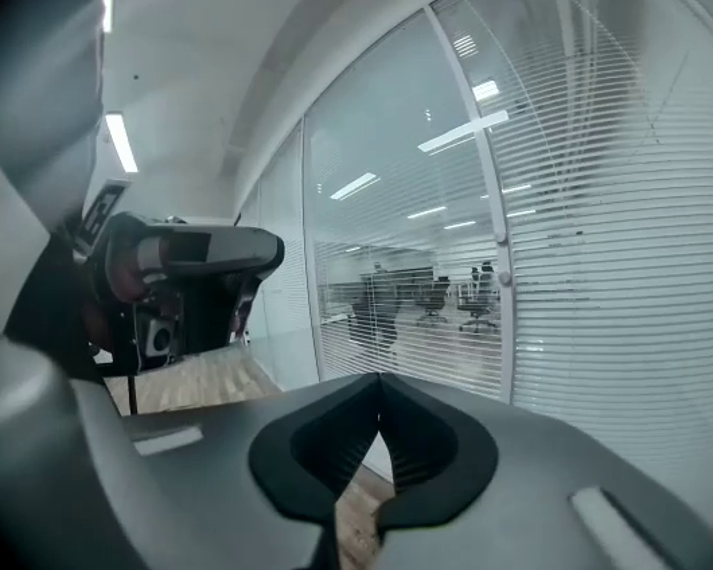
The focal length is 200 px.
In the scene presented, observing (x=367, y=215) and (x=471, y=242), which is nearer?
(x=471, y=242)

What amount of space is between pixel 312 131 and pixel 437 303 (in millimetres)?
1200

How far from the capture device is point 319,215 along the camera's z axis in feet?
3.160

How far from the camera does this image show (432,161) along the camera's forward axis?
1.701 ft

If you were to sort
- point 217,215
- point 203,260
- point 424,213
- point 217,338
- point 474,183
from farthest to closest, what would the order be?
point 217,215, point 424,213, point 474,183, point 217,338, point 203,260

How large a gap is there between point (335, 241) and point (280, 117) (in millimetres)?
1566

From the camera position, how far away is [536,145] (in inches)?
12.23

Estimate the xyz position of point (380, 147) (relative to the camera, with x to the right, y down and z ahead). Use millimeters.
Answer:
(75, -515, 663)

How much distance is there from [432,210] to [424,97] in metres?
0.419

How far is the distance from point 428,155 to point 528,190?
0.311 metres

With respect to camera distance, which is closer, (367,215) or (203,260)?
(203,260)

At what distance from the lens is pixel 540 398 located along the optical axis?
12.88 inches

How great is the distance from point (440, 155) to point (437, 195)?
0.128 metres

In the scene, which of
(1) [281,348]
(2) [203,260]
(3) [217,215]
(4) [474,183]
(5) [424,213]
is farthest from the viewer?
(3) [217,215]

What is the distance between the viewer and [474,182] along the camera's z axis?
43.6 cm

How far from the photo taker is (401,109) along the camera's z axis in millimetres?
577

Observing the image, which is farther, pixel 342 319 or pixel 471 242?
pixel 342 319

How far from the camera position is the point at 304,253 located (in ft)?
3.530

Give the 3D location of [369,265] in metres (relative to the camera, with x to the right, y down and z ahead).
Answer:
(0.046, -0.071, 0.729)

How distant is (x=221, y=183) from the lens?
2.973 metres

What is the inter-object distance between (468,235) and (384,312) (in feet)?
1.217

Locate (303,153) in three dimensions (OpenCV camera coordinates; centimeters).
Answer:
(-34.2, -79.1, 110.4)

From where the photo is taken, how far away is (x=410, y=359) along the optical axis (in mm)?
610
